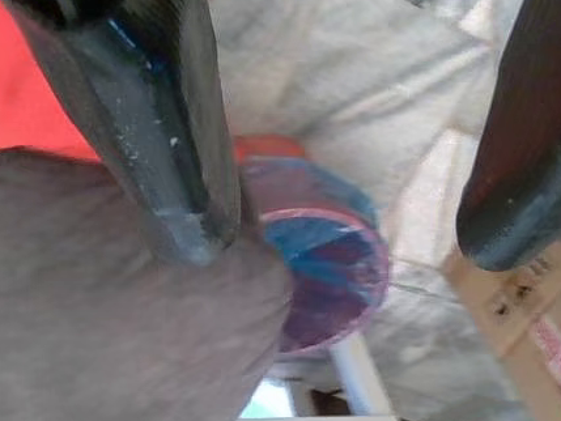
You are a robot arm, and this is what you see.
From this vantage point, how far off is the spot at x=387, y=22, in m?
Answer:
0.760
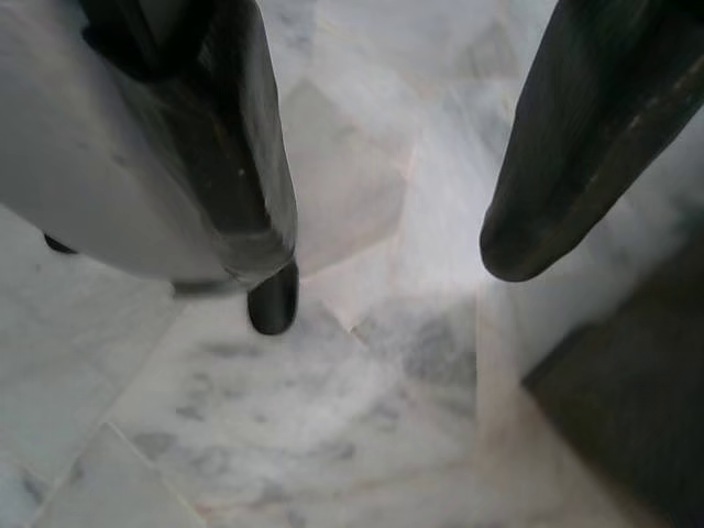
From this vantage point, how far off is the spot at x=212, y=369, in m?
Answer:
0.586
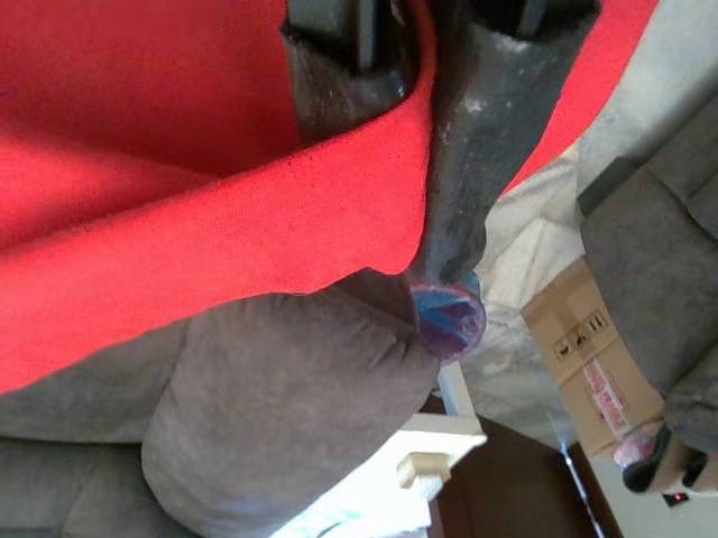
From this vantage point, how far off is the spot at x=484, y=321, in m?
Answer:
0.868
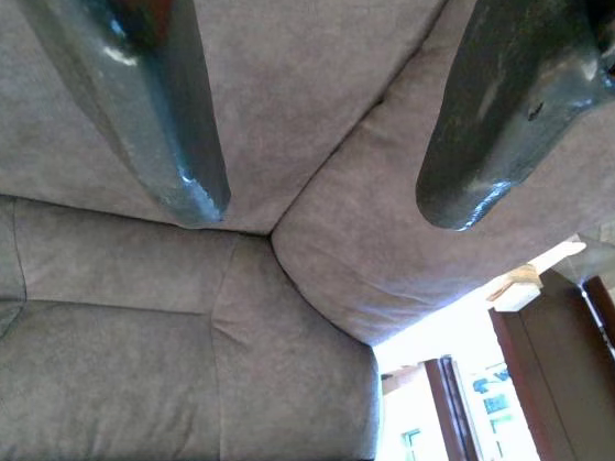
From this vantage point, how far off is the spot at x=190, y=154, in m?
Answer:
0.070
